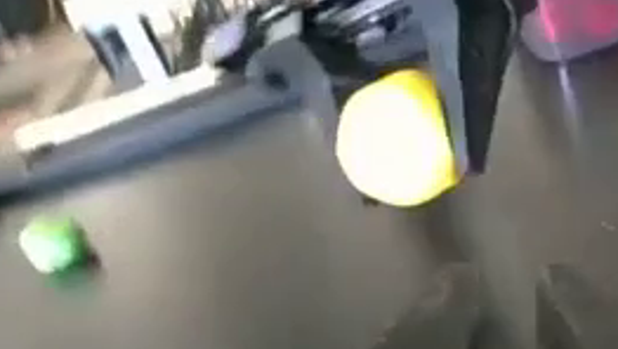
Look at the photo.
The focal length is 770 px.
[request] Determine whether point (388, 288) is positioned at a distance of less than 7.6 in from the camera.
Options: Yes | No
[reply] No
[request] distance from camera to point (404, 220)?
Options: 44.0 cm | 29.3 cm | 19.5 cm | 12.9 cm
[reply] 44.0 cm
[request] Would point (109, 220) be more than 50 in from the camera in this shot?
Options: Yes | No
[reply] No
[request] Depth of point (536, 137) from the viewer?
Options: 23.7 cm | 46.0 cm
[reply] 46.0 cm
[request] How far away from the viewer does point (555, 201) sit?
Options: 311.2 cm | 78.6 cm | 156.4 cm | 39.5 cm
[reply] 39.5 cm
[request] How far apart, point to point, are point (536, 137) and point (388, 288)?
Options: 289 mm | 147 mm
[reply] 147 mm
